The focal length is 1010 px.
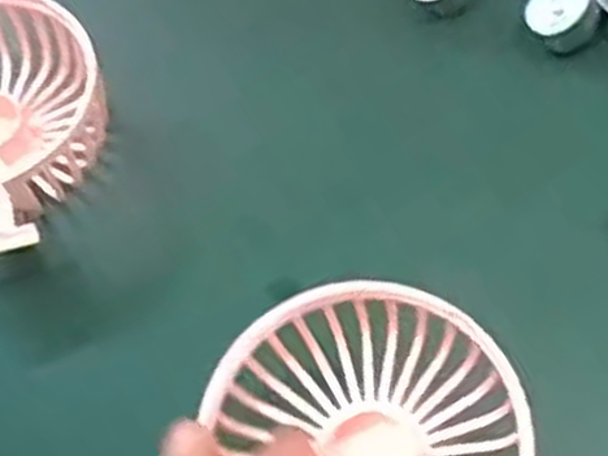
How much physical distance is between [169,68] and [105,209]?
6.4cm

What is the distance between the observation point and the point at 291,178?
1.232 ft

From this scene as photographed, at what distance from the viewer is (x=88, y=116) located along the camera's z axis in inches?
14.36

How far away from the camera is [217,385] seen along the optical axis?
0.924 feet

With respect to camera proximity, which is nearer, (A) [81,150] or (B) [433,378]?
(B) [433,378]

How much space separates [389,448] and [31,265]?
149mm

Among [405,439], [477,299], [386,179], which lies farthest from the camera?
[386,179]

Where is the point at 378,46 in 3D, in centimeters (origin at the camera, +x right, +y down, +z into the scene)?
(2.9, -6.9, 39.3)

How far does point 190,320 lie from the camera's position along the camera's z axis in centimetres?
36.1

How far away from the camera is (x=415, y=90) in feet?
1.253

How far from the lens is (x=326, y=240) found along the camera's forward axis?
35.6 cm

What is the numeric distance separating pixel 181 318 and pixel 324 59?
11.4 cm

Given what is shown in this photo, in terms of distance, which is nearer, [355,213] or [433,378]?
[433,378]

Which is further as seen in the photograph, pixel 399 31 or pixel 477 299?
pixel 399 31

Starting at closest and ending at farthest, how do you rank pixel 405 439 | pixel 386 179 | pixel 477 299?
1. pixel 405 439
2. pixel 477 299
3. pixel 386 179

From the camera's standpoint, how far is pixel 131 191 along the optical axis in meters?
0.380

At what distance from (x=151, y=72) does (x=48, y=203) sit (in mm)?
68

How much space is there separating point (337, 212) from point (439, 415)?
3.70 inches

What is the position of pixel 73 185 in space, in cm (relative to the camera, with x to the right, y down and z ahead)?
(-8.2, -1.5, 37.3)

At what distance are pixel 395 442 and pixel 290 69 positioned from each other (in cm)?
16.1

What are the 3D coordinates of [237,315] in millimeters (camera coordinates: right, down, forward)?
(-24, 31, 360)

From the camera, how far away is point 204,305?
362mm

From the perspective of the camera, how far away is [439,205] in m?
0.354
